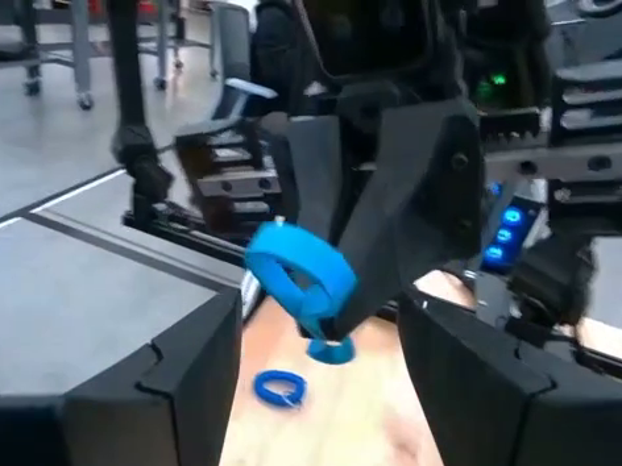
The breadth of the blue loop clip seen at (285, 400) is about 6 centimeters.
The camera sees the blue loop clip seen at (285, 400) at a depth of 46 centimeters.
